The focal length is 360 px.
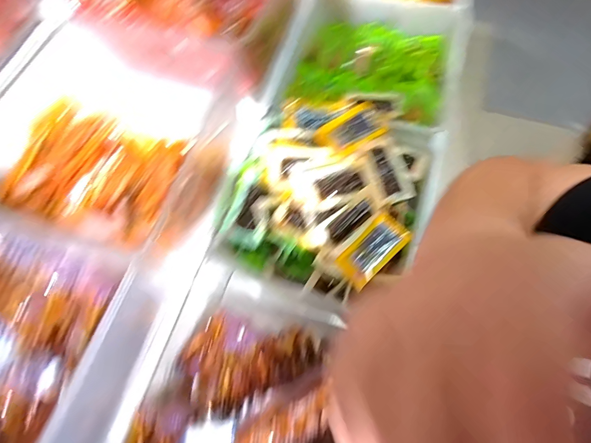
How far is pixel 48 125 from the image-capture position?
1.797 ft

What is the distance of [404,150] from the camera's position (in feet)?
1.812

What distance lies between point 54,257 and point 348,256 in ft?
1.190

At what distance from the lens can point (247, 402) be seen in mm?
492

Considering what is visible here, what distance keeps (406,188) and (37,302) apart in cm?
49.5

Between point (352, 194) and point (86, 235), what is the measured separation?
1.146ft

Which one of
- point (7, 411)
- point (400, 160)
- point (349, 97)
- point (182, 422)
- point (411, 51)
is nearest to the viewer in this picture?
point (7, 411)

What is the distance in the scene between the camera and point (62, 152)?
53.0 cm

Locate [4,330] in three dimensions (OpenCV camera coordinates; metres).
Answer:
(-0.312, 0.119, 0.423)

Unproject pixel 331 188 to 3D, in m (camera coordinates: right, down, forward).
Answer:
(0.054, -0.048, 0.509)

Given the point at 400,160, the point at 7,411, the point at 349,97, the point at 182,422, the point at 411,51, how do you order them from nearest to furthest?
the point at 7,411
the point at 182,422
the point at 400,160
the point at 349,97
the point at 411,51

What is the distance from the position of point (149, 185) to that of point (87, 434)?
28.4 cm

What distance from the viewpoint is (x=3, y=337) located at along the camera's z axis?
1.410 feet

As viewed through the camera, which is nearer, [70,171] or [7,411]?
[7,411]

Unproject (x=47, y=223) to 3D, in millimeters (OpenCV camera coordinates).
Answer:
(-300, 2, 472)

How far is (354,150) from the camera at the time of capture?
0.535m

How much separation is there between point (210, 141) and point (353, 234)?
25.0 centimetres

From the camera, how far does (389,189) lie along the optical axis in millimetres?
526

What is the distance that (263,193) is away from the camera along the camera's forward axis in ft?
1.738

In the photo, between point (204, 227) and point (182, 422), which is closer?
point (182, 422)

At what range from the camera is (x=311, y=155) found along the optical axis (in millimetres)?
532

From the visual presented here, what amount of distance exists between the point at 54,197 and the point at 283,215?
0.292 metres

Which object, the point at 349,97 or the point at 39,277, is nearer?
the point at 39,277
